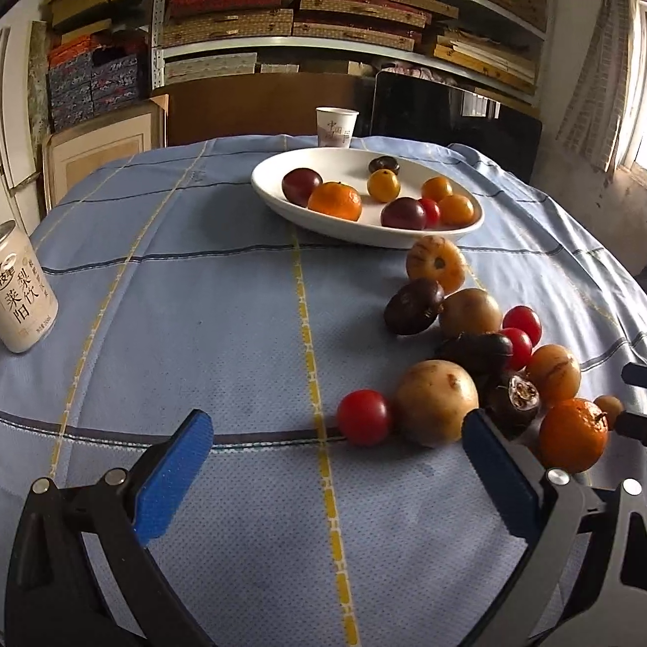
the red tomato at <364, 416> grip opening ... 1.0 inches
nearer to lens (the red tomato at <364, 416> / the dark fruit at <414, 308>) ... the red tomato
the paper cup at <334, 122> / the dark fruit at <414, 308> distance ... 16.1 inches
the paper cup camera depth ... 16.6 inches
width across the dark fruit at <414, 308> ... 1.7 inches
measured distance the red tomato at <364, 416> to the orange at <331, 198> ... 7.0 inches
